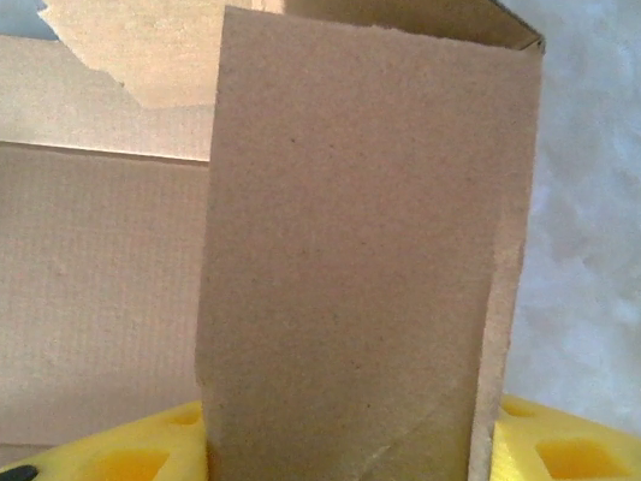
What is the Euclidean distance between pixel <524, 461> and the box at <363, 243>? 0.037 meters
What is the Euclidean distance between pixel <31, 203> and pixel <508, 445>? 0.237 meters
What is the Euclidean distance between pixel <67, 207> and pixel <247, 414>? 0.200 meters
